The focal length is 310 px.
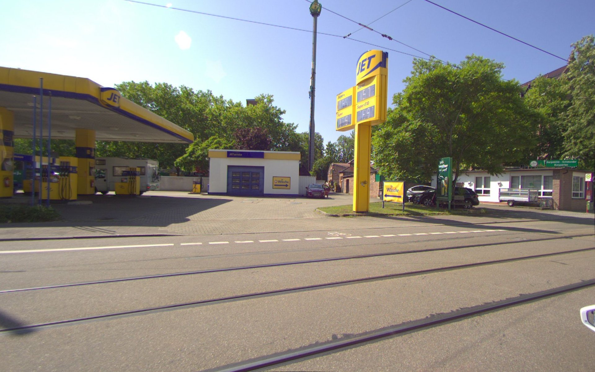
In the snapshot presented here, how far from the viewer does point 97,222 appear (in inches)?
407

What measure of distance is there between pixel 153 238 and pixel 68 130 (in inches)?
916

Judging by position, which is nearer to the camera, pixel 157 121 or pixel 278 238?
pixel 278 238

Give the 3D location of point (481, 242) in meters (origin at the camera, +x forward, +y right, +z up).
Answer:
(8.74, 5.20, -1.50)

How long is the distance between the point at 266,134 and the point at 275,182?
23.2 m

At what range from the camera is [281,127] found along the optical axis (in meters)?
54.4

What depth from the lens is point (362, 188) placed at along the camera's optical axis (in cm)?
1629

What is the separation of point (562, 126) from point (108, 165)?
217 ft

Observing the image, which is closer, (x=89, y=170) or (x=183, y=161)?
(x=89, y=170)

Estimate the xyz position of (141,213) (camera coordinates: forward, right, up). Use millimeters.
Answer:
(12880, -6685, -1020)

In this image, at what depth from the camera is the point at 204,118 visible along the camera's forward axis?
55.1 meters

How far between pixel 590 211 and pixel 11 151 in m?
39.0

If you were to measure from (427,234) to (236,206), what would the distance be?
11333 millimetres

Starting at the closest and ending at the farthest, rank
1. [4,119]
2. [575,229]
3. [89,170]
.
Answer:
[575,229] → [4,119] → [89,170]

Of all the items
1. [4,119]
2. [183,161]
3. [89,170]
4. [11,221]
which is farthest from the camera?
[183,161]

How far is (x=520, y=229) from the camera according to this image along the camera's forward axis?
38.5 feet

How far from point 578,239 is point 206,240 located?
11568 millimetres

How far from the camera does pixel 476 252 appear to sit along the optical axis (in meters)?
7.37

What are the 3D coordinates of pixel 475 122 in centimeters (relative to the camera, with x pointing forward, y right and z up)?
(2132, 1226, 443)

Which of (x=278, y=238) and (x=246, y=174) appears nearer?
(x=278, y=238)

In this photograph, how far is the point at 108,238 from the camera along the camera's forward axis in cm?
805

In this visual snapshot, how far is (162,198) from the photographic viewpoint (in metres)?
20.7

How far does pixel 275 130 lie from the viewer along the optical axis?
175 feet
